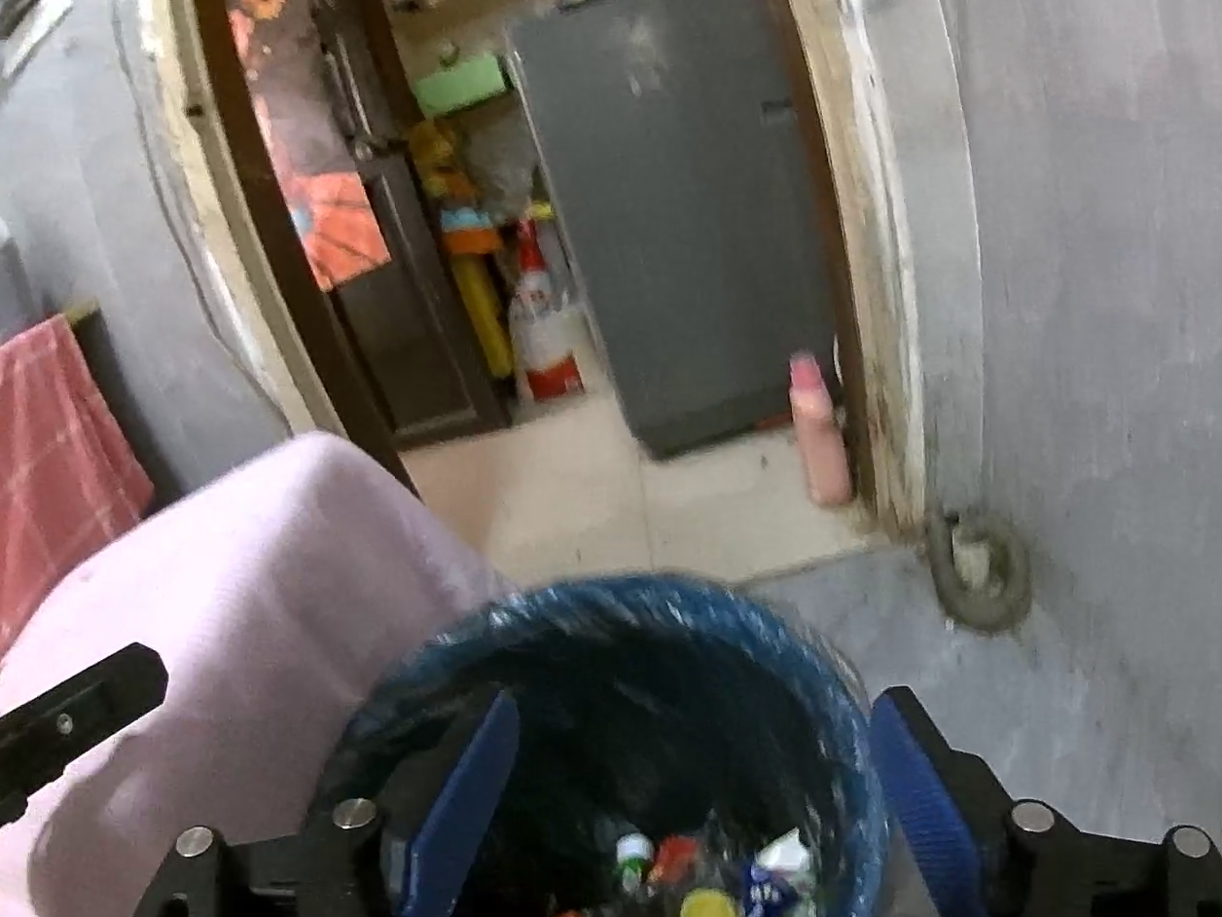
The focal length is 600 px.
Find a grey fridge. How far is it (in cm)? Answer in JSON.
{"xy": [655, 95], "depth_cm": 74.5}
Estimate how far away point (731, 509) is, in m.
0.98
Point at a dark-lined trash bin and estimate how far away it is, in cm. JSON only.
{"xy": [671, 702], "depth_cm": 33.8}
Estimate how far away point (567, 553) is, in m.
1.01
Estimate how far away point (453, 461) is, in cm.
141.6
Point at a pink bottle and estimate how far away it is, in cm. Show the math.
Location: (823, 452)
Endpoints: (800, 352), (834, 505)
Apparent size = √((834 - 800)² + (505 - 352)²) = 157 px
Real size ≈ 23.8 cm
Distance from the camera = focal length × real size / apparent size = 600 × 23.8 / 157 = 91.0 cm
